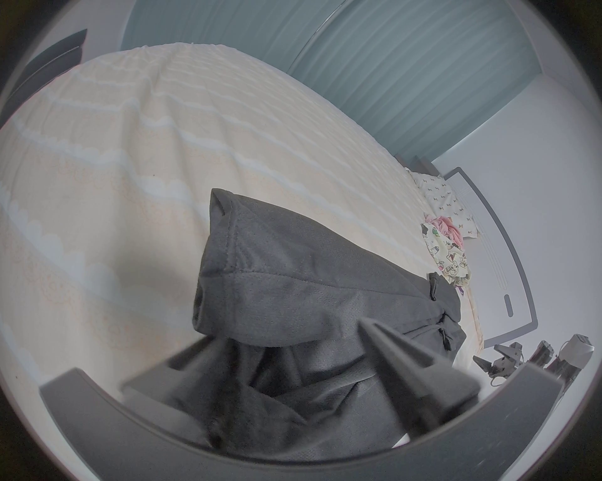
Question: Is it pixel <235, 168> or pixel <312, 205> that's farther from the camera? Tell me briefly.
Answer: Pixel <312, 205> is deeper.

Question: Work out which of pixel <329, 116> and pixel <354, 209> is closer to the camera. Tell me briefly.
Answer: Pixel <354, 209> is closest.

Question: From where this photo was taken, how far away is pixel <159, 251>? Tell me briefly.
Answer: Roughly 8.0 centimetres from the viewpoint.

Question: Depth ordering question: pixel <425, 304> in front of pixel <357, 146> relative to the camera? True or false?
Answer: true

